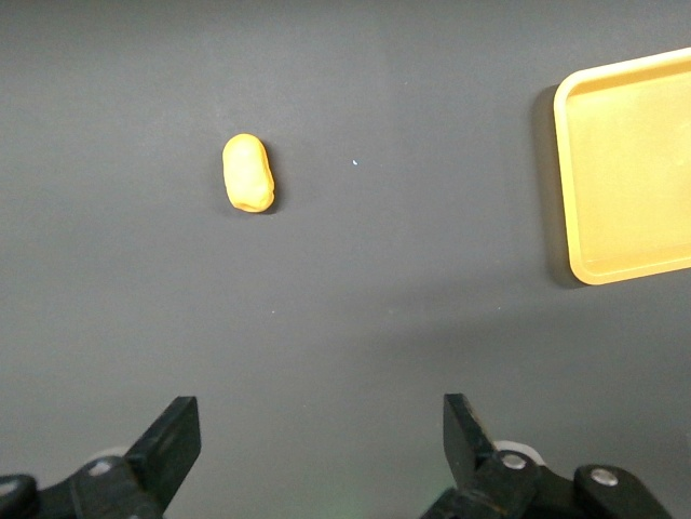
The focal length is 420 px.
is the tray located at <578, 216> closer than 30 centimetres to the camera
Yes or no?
no
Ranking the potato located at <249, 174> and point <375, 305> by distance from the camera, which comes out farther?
point <375, 305>
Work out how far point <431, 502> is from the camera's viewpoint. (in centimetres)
approximately 61.6 centimetres
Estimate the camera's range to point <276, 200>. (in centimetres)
approximately 53.9 centimetres
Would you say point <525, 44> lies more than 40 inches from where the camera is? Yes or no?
no
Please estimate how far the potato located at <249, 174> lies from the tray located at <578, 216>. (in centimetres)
approximately 41.9 centimetres
